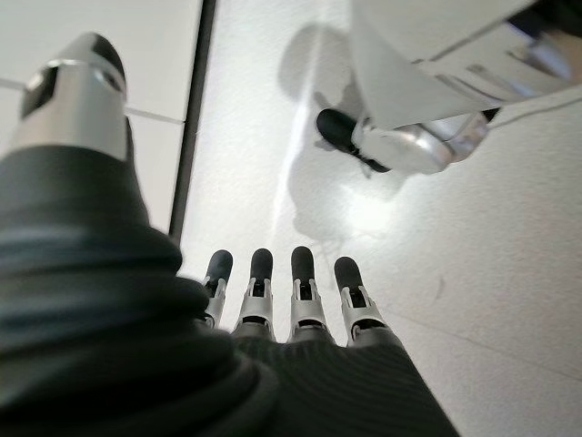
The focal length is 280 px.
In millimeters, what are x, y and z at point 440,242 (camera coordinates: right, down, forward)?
(340, 80, 577)

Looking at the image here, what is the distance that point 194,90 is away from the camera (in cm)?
65.8

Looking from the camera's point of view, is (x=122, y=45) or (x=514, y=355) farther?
(x=514, y=355)

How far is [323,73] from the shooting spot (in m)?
0.575

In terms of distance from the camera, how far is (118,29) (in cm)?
41.4

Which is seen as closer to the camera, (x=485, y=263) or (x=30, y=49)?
(x=30, y=49)

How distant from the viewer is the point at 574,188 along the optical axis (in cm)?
49.7

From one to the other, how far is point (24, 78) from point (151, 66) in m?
0.199

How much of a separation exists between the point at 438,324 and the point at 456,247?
0.173 meters

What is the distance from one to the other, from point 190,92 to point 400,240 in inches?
22.17

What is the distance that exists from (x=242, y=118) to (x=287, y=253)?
1.077 feet

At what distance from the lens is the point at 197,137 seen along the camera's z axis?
68.0cm

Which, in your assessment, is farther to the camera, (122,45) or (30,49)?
(122,45)

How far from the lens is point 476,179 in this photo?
53.8 centimetres

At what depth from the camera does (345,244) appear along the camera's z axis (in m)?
0.635

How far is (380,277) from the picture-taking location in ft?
2.057

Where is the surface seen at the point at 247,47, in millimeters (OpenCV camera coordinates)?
(-47, -325, 607)

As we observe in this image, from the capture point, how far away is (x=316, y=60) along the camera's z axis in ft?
1.883

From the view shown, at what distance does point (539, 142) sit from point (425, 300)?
1.166 ft

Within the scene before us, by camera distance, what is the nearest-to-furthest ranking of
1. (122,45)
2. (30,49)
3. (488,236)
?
(30,49), (122,45), (488,236)

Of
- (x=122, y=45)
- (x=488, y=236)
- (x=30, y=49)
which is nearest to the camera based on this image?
(x=30, y=49)

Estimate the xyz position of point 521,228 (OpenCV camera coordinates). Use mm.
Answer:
(457, 46, 531)

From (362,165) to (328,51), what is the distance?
232mm
